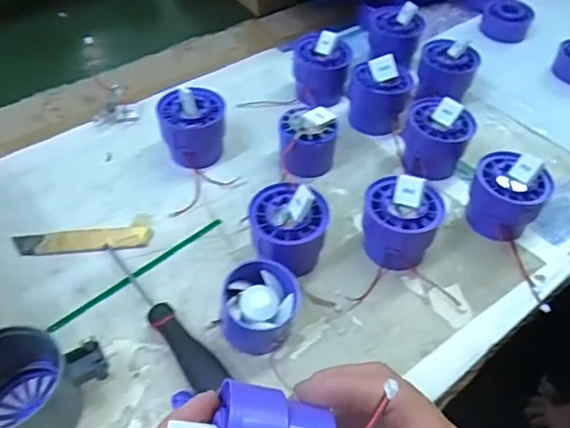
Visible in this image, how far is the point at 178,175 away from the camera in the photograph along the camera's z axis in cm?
45.6

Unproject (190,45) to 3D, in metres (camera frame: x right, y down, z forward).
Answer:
(-0.105, -0.188, 0.599)

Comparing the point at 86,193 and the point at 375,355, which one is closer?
the point at 375,355

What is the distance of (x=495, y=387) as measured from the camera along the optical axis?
44.02 inches

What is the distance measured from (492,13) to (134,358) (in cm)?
54.0

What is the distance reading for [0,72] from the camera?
704 millimetres

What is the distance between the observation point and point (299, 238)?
1.200 feet

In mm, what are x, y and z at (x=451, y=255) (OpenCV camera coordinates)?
(125, 31, 403)

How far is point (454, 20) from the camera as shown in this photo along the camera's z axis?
2.112 feet

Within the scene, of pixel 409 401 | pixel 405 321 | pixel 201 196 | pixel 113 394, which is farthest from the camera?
pixel 201 196

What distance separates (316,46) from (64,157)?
0.818ft

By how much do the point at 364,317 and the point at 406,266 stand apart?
0.05m

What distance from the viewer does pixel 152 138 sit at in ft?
1.58

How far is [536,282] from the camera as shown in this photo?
391mm

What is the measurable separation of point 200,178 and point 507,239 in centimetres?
25.0

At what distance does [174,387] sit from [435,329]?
17.5 cm

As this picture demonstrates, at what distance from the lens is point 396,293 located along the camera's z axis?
15.05 inches

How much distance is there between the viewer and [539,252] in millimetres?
416

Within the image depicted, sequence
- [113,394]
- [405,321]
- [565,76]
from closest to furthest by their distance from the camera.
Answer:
[113,394], [405,321], [565,76]

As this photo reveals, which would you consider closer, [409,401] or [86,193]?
[409,401]

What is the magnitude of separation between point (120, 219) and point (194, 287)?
0.09 m

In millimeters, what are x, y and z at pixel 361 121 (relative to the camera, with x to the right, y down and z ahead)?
(70, -85, 493)
